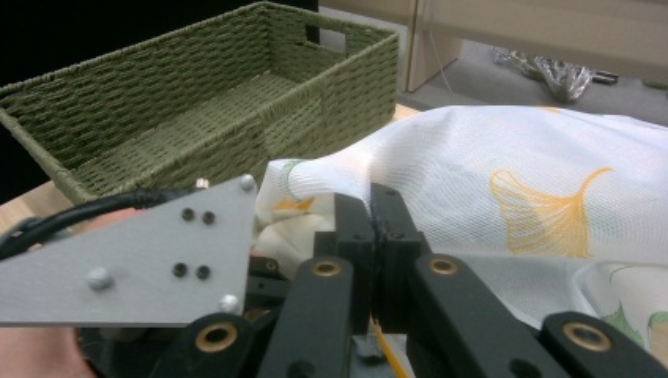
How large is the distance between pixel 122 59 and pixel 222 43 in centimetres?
14.8

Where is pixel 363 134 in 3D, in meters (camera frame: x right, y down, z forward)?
(0.039, -0.073, 0.444)

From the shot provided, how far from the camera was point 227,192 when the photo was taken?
0.133 meters

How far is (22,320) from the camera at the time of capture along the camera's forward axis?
0.090 meters

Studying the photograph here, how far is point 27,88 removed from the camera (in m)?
0.376

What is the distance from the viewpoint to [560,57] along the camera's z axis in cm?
126.5

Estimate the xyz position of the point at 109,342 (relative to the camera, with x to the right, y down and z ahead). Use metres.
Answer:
(-0.086, 0.059, 0.131)

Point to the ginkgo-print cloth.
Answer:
(504,166)

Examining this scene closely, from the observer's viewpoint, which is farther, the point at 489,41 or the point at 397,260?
the point at 489,41

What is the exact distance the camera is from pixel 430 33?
1628mm

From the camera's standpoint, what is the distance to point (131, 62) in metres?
0.441

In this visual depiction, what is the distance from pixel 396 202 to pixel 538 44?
1.517 m

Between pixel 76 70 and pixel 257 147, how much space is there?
269mm

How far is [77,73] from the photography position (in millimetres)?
403

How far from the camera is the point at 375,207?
0.097 meters

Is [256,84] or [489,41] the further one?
[489,41]

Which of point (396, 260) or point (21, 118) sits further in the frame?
point (21, 118)

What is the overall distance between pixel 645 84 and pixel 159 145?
2.292 m
